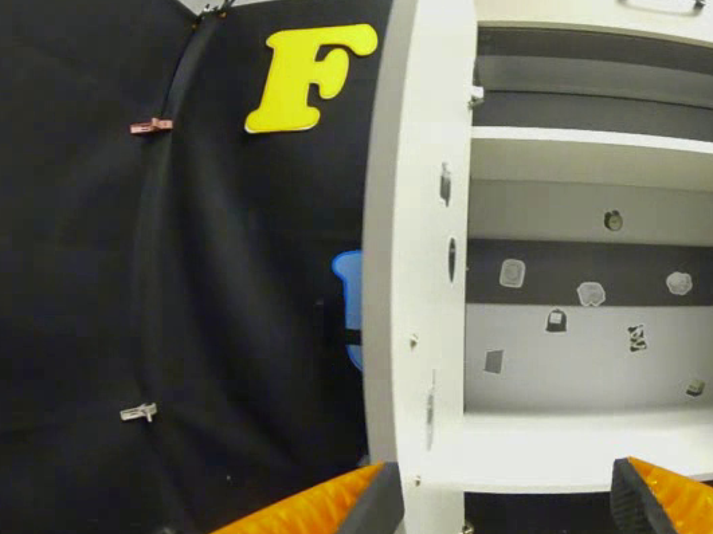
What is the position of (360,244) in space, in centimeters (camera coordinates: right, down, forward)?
(0.7, -4.9, 85.4)

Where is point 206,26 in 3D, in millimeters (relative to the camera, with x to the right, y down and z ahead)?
(-471, -702, 945)

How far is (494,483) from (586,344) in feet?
1.20

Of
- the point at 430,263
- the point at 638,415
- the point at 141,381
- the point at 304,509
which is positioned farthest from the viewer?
the point at 141,381

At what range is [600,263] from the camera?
0.64 metres

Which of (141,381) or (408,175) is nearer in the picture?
(408,175)

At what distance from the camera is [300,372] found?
889mm

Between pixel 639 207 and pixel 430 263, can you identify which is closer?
pixel 430 263

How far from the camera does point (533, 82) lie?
586mm

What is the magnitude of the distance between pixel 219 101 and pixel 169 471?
997 millimetres

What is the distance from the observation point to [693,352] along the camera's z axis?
23.06 inches

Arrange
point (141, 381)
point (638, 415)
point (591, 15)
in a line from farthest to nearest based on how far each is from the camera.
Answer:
point (141, 381) → point (638, 415) → point (591, 15)

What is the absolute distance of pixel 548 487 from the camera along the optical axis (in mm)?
395

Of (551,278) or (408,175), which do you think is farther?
(551,278)

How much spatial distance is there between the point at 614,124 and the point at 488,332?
47.5 cm

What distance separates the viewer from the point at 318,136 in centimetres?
88.1

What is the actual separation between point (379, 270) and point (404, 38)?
13.3 cm

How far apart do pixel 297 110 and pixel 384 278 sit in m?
0.82

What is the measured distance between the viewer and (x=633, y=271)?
0.62m

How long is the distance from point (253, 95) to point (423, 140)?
2.712 feet

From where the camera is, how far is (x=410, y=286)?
0.22 metres

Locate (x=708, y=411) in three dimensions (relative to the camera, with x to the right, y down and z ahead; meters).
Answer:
(0.588, 0.302, 0.523)

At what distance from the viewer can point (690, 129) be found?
0.55 m
